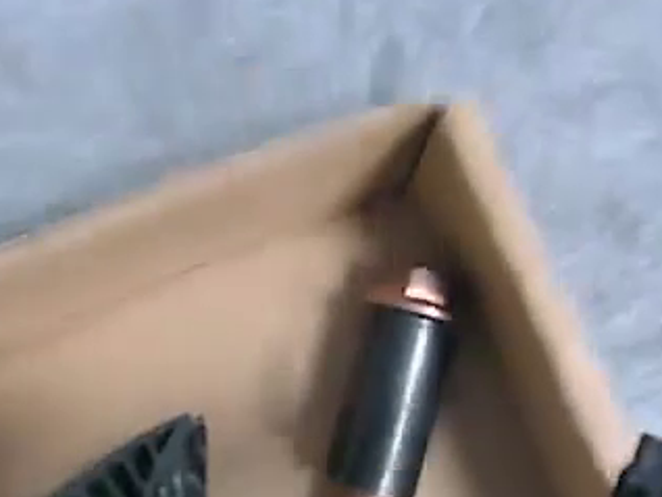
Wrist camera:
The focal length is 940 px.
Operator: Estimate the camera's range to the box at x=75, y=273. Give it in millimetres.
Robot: Close to 178 millimetres.
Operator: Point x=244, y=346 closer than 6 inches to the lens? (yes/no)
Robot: no
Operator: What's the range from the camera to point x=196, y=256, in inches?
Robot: Maybe 7.7 inches.
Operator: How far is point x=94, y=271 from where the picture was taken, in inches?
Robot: 7.1 inches, roughly.
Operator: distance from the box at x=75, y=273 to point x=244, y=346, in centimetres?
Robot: roughly 4.2 centimetres
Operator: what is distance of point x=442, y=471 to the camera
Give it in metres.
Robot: 0.193 metres.
